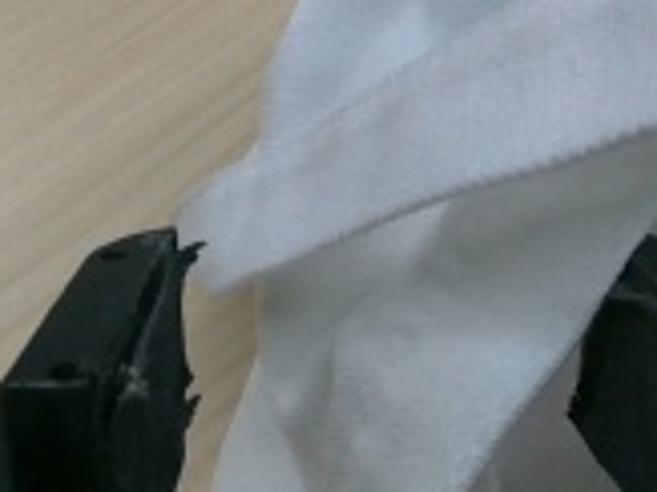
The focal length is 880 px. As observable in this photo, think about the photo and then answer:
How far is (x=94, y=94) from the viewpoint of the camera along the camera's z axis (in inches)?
10.21

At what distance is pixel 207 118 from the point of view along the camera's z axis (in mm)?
248

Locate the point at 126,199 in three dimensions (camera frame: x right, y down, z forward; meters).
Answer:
(-0.055, -0.013, 0.236)

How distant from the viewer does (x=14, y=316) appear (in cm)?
21.8

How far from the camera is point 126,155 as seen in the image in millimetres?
245

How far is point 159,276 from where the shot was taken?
0.09 m

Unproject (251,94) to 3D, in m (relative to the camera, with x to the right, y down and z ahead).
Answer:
(-0.022, -0.044, 0.252)

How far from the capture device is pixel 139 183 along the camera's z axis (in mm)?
238

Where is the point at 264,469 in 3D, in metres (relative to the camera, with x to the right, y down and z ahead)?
(-0.013, 0.044, 0.172)

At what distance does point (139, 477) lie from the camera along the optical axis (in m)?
0.08

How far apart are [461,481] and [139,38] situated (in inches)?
8.64

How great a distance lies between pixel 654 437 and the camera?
3.39 inches

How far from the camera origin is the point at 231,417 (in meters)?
0.20
